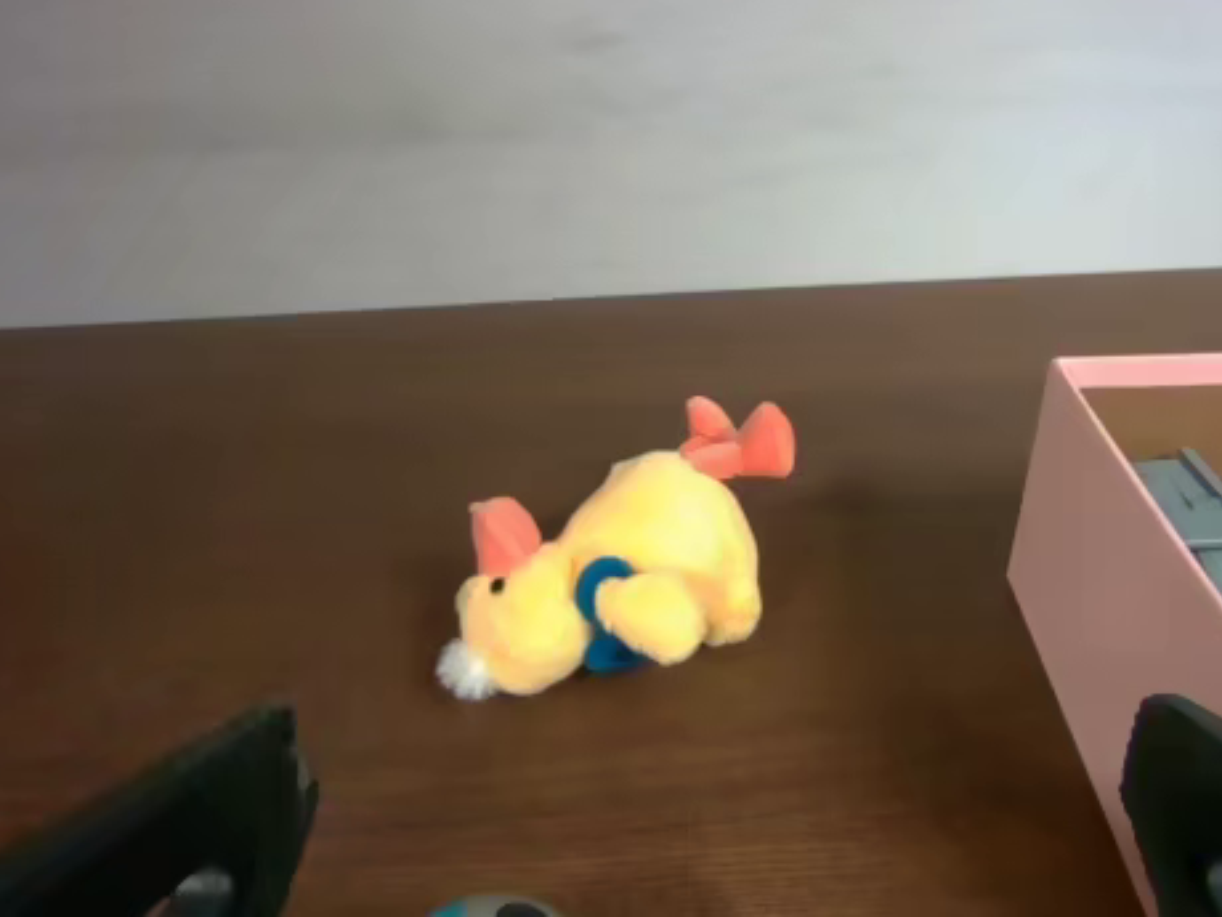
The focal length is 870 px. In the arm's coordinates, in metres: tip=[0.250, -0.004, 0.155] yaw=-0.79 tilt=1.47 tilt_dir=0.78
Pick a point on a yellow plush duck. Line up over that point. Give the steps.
Yellow plush duck: pixel (601, 599)
Where the gripper would land: below the image
Error right in the image: about -0.045 m
Error up in the image: about 0.159 m
Image right, in the arm's axes = (cos(yaw), sin(yaw)) = (cos(-0.79), sin(-0.79)) = (0.704, -0.710)
Image up, in the arm's axes = (-sin(yaw), cos(yaw)) = (0.710, 0.704)
Move = error right * image right + error up * image up = -0.045 * (0.704, -0.710) + 0.159 * (0.710, 0.704) = (0.081, 0.144) m
Target = tip + move = (0.250, -0.004) + (0.081, 0.144) = (0.331, 0.140) m
Length of the move = sqrt(0.081^2 + 0.144^2) = 0.165 m
Lined up before the move (within 0.02 m)? 0.165 >= 0.02, so no
